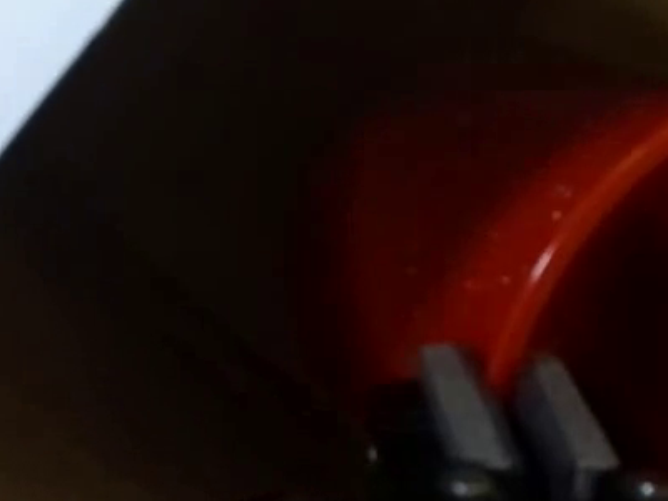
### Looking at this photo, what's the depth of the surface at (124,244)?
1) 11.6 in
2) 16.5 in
1) 11.6 in

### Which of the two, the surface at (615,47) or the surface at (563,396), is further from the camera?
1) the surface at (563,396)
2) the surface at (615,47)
2) the surface at (615,47)

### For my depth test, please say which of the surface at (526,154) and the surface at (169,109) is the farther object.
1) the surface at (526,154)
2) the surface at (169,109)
2) the surface at (169,109)

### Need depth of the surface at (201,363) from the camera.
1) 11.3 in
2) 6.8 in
1) 11.3 in

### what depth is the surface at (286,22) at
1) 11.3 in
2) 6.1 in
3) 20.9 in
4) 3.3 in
1) 11.3 in

